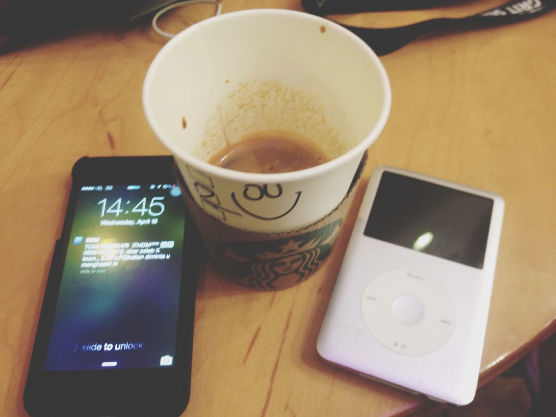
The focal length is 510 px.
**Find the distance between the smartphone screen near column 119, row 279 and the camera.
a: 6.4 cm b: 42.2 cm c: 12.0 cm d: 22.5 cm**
d

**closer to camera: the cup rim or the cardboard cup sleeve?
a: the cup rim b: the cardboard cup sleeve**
a

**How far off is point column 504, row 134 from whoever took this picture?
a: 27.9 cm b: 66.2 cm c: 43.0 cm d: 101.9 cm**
a

